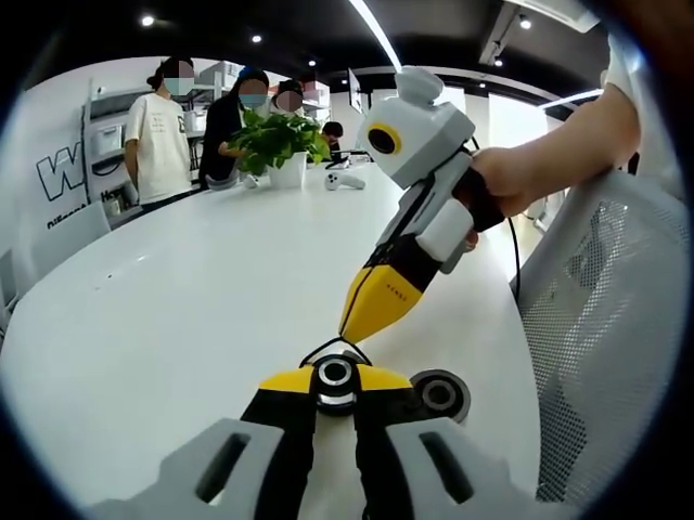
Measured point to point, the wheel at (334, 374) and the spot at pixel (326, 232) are 10.8 inches apart.
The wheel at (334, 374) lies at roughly 4.7 inches from the camera.
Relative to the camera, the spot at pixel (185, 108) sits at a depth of 68.7 inches.
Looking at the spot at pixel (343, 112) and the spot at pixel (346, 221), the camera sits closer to the spot at pixel (346, 221).
